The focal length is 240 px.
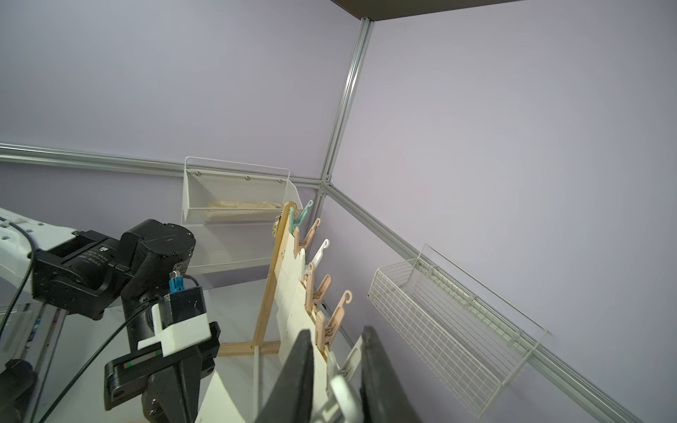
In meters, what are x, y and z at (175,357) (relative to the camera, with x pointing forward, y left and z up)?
(0.247, 0.166, -0.146)

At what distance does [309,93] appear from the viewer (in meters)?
0.79

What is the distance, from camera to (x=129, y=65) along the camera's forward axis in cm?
53.7

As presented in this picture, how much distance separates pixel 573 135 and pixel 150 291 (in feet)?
2.22

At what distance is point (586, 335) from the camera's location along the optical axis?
0.39 metres

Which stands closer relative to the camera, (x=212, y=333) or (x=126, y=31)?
(x=212, y=333)

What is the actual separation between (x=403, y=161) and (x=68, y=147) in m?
0.81

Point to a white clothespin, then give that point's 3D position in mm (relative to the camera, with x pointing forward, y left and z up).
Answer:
[340,382], at (71, -2, -49)

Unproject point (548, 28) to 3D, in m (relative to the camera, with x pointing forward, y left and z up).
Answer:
(0.433, -0.392, 0.303)

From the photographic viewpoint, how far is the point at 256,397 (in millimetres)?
580

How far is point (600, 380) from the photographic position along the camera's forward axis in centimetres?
37.7

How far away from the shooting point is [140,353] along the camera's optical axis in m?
0.24

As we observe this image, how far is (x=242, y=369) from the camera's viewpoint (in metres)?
0.63

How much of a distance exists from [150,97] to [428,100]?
27.42 inches

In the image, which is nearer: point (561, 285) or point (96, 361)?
point (561, 285)

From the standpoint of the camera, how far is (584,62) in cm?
39.6

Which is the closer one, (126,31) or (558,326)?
(558,326)

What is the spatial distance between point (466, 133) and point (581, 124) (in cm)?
18.6
